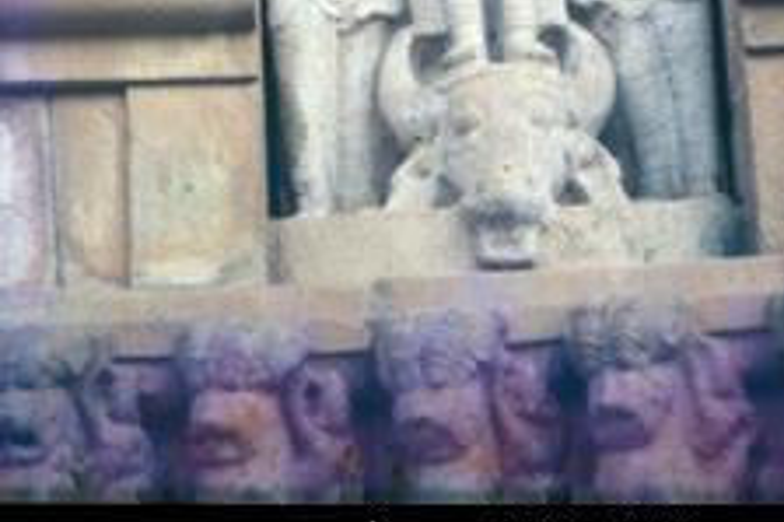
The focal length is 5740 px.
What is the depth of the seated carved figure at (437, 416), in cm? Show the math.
Endpoints: (437, 310), (442, 500)
Actual size ≈ 36.9 cm
Size in pixels = √((442 - 437)² + (500 - 310)²) = 190 px
Distance = focal length · actual size / size in pixels = 5740 · 36.9 / 190 = 1114.8 cm
